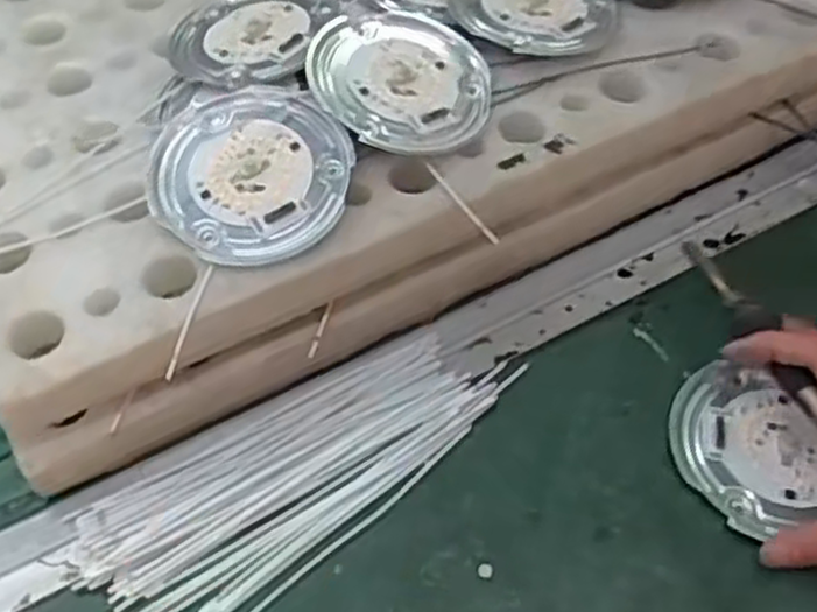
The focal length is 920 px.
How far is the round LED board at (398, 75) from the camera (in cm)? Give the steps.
Opposite edges: (305, 77), (491, 77)
Actual span ≈ 10.6 cm
Apparent span = 491 - 305 = 186 px
Depth = focal length × actual span / apparent span = 920 × 10.6 / 186 = 52.4 cm
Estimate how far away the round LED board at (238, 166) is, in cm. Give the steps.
Opposite edges: (148, 177), (351, 177)
Actual span ≈ 10.6 cm
Apparent span = 351 - 148 = 203 px
Depth = focal length × actual span / apparent span = 920 × 10.6 / 203 = 48.0 cm
